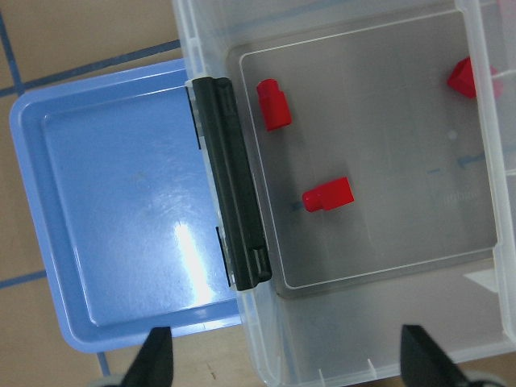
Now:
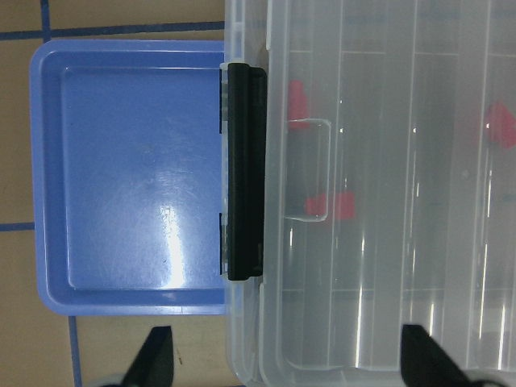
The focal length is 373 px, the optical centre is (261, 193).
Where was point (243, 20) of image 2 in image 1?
[197, 35]
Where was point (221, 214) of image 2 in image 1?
[217, 227]
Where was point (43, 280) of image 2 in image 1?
[66, 324]
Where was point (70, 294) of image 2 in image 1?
[94, 332]
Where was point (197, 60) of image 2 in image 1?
[168, 80]
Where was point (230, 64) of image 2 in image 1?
[193, 81]
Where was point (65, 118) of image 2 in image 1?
[54, 164]
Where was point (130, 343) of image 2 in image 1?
hidden
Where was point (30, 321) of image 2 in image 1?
[62, 365]
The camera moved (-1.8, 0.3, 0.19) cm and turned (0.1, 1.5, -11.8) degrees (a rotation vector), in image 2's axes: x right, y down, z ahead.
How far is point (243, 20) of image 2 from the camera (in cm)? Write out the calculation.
Match in image 1: (197, 35)
Lens distortion: small
Corrected for the turn = (197, 35) rotated by (-0.1, -1.5, 11.8) degrees = (221, 24)
Parallax in x = 221 - 243 = -22 px
Pixels from centre = 221 - 261 = -40 px
Depth = (focal length * move right - pixels from centre * move ahead) / parallax = (373 * (-1.8) - (-40) * 0.19) / (-22) = (-671.4 - (-7.6)) / (-22) = -663.8 / (-22) = 30.2 cm
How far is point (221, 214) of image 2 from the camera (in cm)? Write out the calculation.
Match in image 1: (217, 227)
Lens distortion: small
Corrected for the turn = (217, 227) rotated by (-0.1, -1.5, 11.8) degrees = (201, 217)
Parallax in x = 201 - 221 = -20 px
Pixels from centre = 201 - 261 = -60 px
Depth = (focal length * move right - pixels from centre * move ahead) / parallax = (373 * (-1.8) - (-60) * 0.19) / (-20) = (-671.4 - (-11.4)) / (-20) = -660 / (-20) = 33.0 cm
